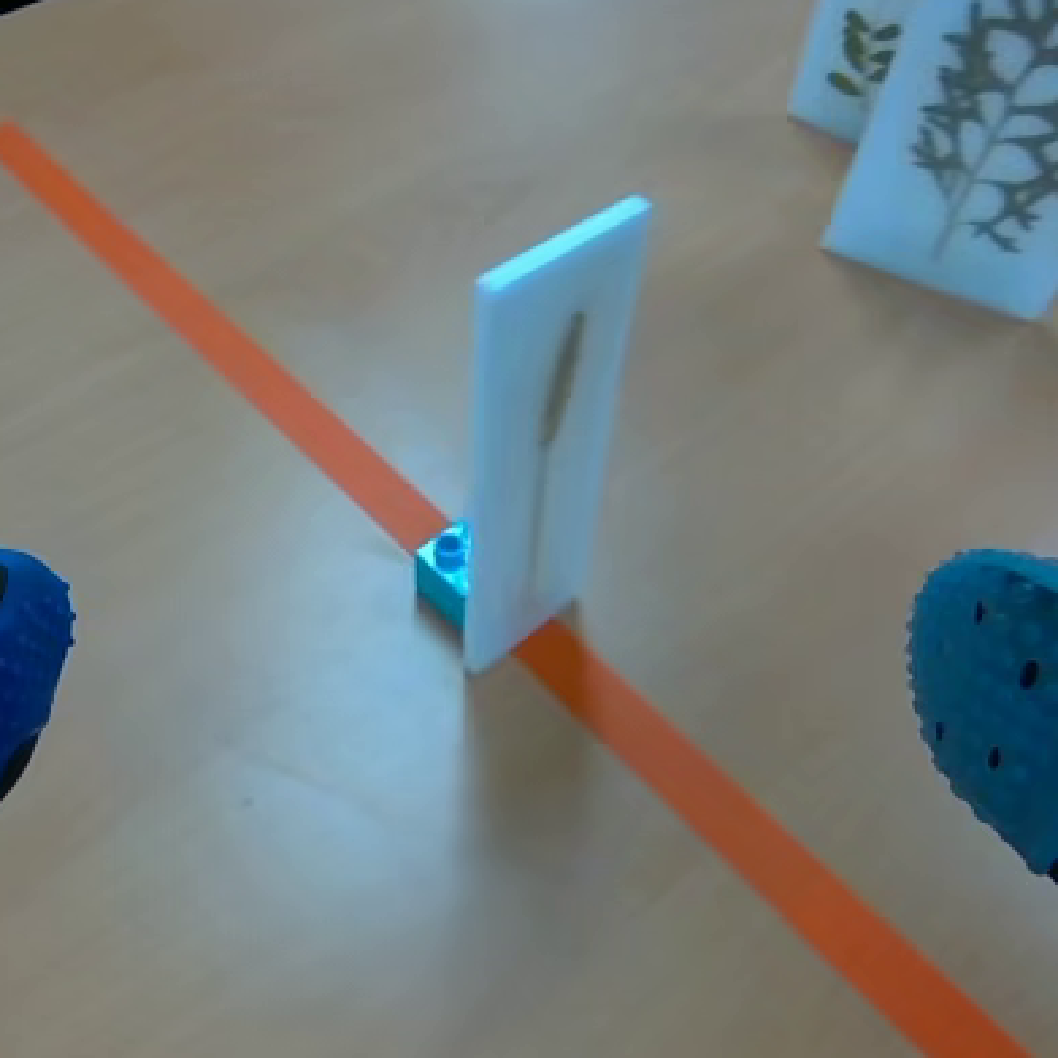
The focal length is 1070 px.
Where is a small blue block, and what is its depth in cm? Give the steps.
Pixel: (445, 569)
Endpoints: (442, 531), (442, 618)
Size in pixels = 618 - 531 = 87 px
Real size ≈ 2.7 cm
Distance = focal length · real size / size in pixels = 1070 · 2.7 / 87 = 33.2 cm
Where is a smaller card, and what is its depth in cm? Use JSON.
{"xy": [861, 28], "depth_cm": 46.0}
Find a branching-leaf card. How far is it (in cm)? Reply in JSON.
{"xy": [1010, 109], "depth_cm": 37.1}
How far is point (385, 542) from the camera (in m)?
0.354
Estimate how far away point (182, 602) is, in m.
0.341
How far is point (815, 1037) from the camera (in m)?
0.264
